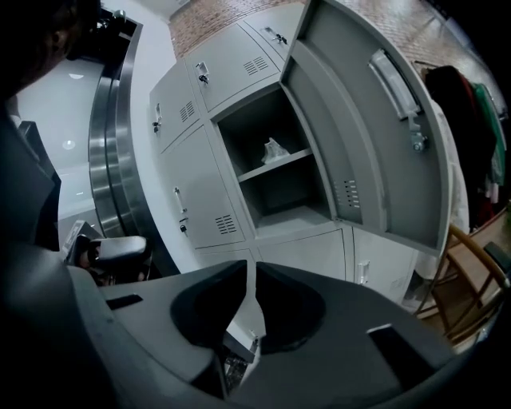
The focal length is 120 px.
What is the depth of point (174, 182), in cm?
44.6
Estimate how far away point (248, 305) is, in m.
0.48
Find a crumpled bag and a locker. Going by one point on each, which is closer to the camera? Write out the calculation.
Crumpled bag: at (274, 148), depth ≈ 38.4 cm
Locker: at (239, 133), depth ≈ 55.5 cm
Depths: 38.4 < 55.5
Answer: crumpled bag
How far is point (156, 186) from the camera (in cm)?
45.6
